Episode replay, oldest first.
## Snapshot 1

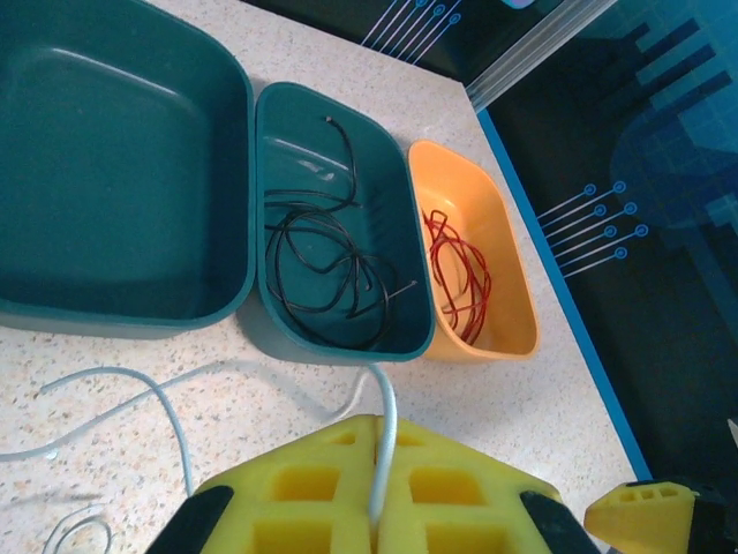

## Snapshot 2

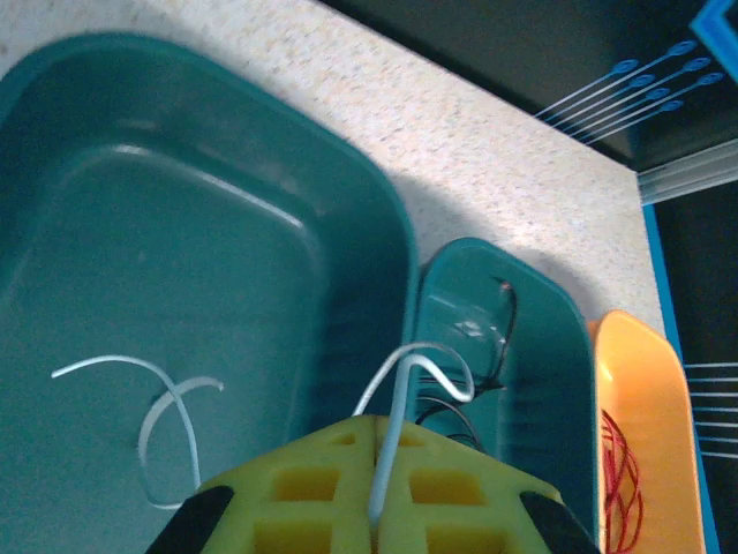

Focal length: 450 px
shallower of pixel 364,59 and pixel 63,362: pixel 63,362
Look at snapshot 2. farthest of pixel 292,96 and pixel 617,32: pixel 617,32
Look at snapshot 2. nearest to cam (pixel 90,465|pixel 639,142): pixel 90,465
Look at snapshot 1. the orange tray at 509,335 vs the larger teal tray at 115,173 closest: larger teal tray
